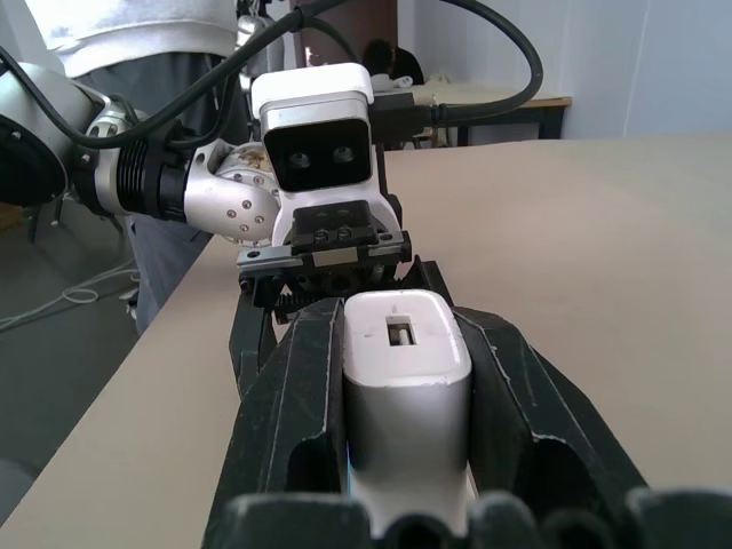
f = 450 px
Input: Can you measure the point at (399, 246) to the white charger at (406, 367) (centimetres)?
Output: ~10.4 centimeters
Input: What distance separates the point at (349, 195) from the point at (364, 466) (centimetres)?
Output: ~12.6 centimeters
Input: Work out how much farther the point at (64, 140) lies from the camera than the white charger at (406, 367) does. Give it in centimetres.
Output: ~18.0 centimeters
